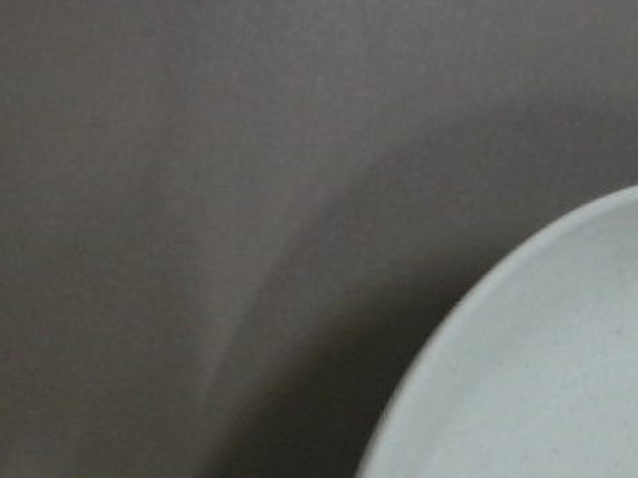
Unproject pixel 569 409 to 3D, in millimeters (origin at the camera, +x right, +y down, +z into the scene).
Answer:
(56, 38, 193)

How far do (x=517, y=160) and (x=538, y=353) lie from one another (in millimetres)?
50

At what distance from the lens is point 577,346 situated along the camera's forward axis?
193 millimetres

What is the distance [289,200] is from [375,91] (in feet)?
0.108

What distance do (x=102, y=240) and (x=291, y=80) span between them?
2.10 inches

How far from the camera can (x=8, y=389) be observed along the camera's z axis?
0.504 ft

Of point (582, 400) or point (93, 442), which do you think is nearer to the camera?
point (93, 442)

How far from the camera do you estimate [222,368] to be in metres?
0.174

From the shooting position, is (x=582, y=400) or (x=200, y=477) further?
(x=582, y=400)

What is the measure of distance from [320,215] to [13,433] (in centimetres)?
7.7

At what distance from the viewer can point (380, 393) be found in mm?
192

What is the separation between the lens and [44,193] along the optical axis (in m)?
0.156

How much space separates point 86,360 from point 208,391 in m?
0.026

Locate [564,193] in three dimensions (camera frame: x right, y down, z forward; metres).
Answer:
(0.062, -0.011, 0.218)

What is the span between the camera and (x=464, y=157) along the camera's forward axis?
0.203m

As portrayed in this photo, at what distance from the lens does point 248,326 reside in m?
0.176

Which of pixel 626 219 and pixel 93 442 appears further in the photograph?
pixel 626 219

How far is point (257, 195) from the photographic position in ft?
0.582

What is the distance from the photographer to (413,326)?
0.196m

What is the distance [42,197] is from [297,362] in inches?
2.52

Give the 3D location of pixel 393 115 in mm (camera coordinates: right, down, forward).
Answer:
(17, -28, 194)
